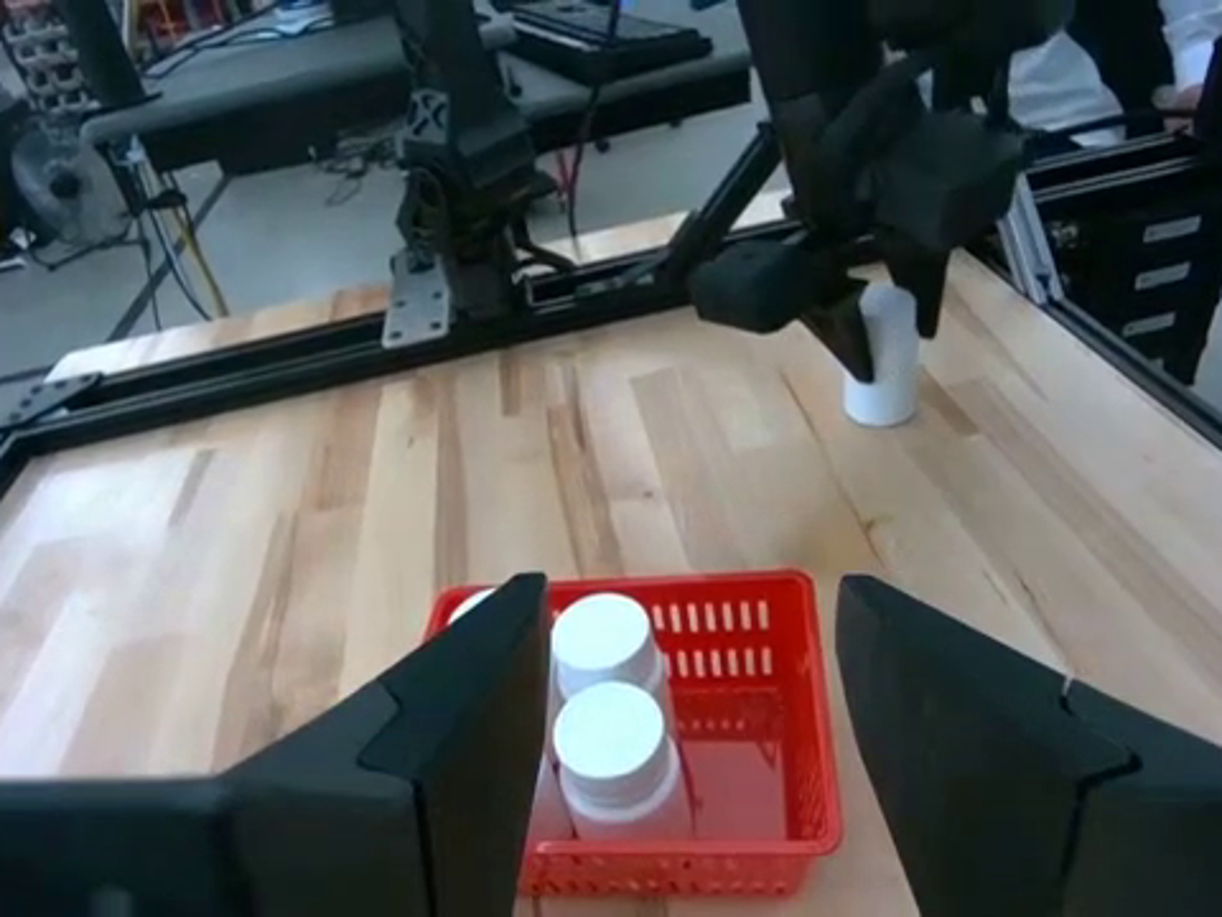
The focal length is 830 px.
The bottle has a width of 0.042 m.
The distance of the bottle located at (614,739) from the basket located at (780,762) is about 0.113 m.
